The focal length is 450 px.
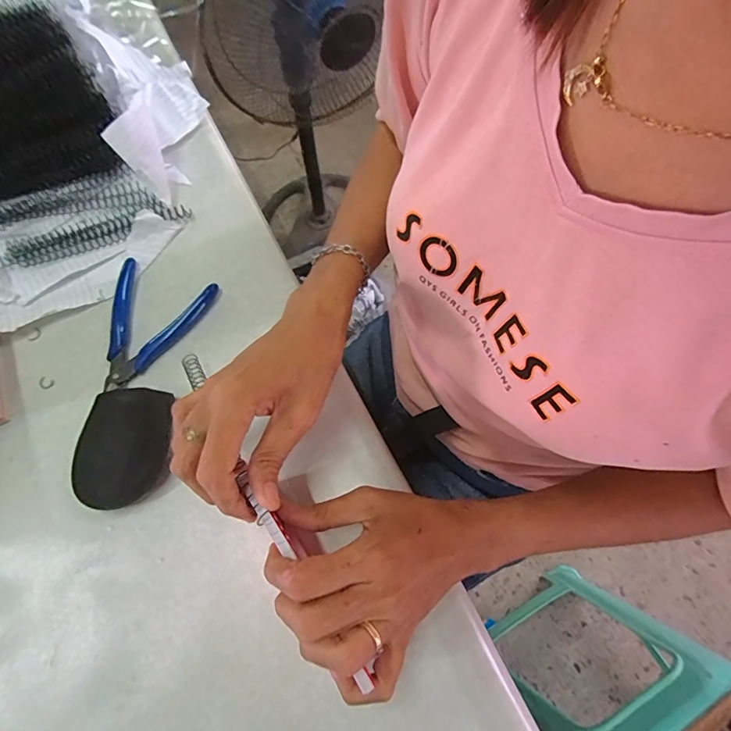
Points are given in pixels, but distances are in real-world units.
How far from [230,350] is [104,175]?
0.224 metres

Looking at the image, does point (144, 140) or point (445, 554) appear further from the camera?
point (144, 140)

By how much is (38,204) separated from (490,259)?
424 mm

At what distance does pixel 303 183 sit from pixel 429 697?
4.368 feet

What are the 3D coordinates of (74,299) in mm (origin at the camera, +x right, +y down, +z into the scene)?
(-259, -59, 401)

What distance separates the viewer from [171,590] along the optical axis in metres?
0.320

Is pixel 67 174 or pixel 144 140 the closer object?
pixel 144 140

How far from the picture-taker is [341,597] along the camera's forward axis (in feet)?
0.790

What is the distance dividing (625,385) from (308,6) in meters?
0.728

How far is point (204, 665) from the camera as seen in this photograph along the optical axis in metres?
0.302

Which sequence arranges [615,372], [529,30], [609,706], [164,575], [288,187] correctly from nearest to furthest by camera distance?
[529,30] → [615,372] → [164,575] → [609,706] → [288,187]

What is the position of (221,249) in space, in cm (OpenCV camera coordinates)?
(-13.1, -10.6, 41.1)

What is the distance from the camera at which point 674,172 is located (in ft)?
0.539

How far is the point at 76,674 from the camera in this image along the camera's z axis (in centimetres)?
30.3

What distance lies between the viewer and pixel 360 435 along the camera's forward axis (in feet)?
1.161

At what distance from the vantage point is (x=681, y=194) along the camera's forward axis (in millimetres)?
166

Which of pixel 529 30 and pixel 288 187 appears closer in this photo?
pixel 529 30

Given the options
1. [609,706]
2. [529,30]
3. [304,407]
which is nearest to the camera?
[529,30]

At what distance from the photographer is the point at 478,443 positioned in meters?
0.381

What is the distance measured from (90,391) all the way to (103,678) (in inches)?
8.19

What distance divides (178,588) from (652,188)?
363mm

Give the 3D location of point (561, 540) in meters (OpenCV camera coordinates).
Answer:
(0.133, 0.118, 0.305)

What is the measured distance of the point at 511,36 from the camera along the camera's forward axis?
190 millimetres
